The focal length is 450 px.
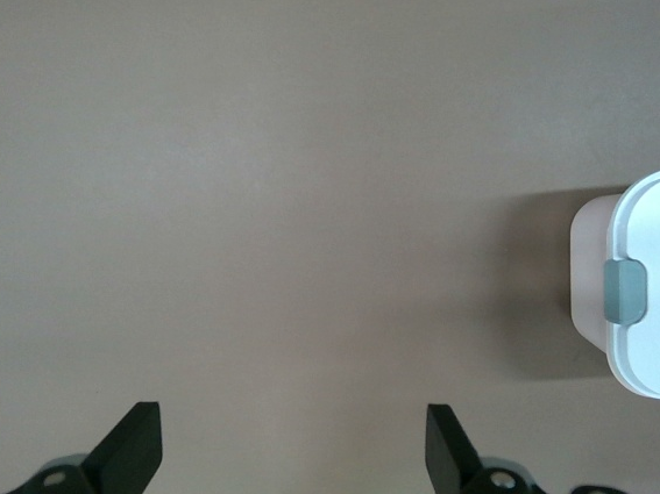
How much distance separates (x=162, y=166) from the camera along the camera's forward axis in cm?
60.2

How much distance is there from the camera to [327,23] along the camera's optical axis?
1.896 ft

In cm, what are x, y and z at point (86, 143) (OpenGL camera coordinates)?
(-32.7, 13.9, -60.0)

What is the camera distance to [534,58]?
579 millimetres

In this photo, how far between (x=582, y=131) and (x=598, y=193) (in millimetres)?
83

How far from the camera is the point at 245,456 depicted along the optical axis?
0.648 metres

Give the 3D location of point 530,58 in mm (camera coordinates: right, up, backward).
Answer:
(254, 239, -579)

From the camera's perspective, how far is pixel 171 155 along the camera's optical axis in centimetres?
60.0

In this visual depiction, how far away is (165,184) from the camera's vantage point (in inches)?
23.79

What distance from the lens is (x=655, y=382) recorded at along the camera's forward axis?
46.5 centimetres

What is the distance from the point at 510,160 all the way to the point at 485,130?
0.167 feet

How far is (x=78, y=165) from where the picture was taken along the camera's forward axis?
0.603 meters

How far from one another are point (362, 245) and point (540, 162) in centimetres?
25.6

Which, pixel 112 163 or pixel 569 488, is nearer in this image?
pixel 112 163

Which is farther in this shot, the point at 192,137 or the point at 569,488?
the point at 569,488

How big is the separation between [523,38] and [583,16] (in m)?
0.077

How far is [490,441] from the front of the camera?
2.097 ft

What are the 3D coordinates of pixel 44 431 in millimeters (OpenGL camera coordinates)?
(-424, -275, -649)

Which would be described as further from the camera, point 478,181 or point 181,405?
point 181,405

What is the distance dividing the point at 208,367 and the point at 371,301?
25.0 centimetres

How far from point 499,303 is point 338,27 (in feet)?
1.384
